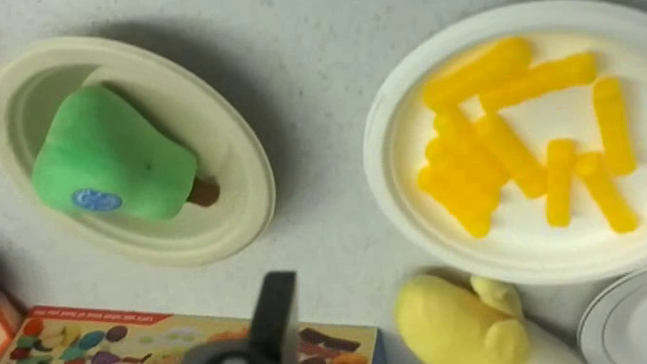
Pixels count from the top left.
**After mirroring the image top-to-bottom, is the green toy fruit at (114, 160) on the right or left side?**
Left.

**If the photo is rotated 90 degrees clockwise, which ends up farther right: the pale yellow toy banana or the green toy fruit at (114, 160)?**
The green toy fruit.

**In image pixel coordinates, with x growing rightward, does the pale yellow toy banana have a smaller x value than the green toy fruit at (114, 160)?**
No.

